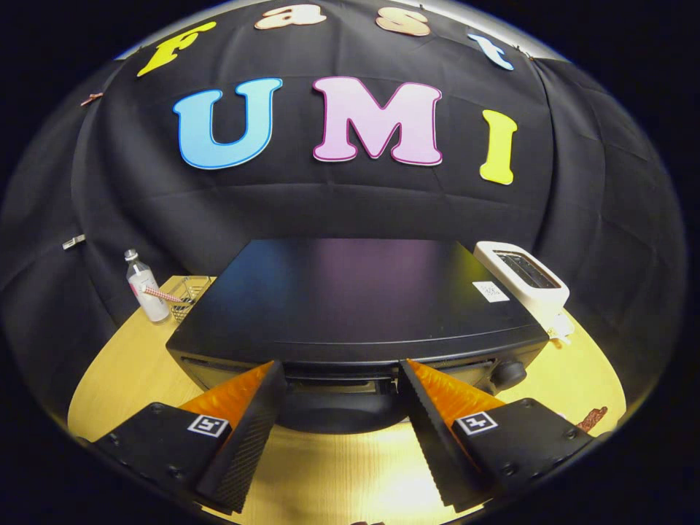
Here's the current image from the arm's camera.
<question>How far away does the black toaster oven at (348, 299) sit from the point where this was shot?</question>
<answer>19.5 centimeters</answer>
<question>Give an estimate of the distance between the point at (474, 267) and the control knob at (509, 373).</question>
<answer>14.6 centimeters</answer>
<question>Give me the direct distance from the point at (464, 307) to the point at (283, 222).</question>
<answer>57.9 centimeters</answer>
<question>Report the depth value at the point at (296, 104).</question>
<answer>49.4 centimeters</answer>
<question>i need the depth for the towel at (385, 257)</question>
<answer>towel not visible</answer>
